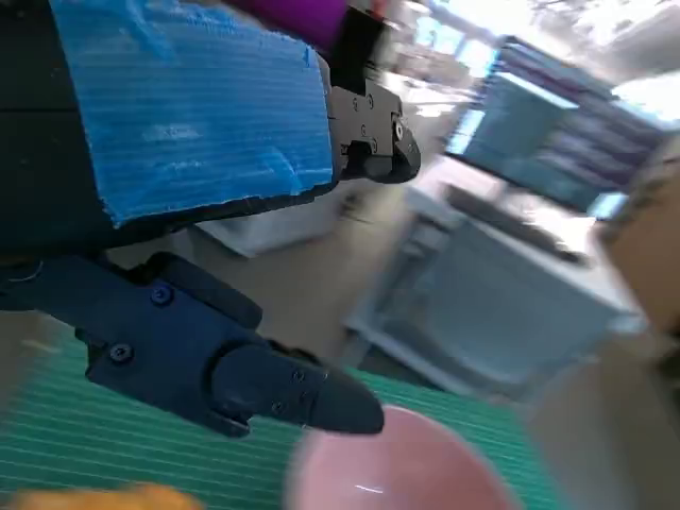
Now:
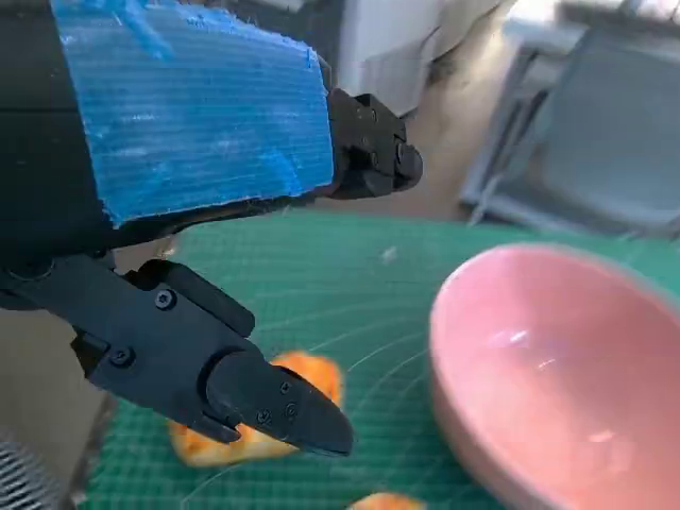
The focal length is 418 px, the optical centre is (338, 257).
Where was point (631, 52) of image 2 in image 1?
[494, 242]
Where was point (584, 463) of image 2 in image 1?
out of view
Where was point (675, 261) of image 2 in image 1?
[507, 426]
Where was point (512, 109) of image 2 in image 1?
[403, 260]
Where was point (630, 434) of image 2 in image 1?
out of view
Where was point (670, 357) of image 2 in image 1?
out of view
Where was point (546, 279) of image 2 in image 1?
[402, 434]
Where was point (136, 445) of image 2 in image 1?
out of view
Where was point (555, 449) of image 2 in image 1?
out of view
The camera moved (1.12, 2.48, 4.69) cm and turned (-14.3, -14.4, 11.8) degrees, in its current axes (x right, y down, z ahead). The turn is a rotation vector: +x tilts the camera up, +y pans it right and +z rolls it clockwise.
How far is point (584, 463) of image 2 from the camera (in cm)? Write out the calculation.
In image 1: out of view, so can't triangulate
Depth ≈ 28.9 cm
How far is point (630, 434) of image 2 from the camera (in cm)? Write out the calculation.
In image 1: out of view, so can't triangulate
Depth ≈ 29.5 cm
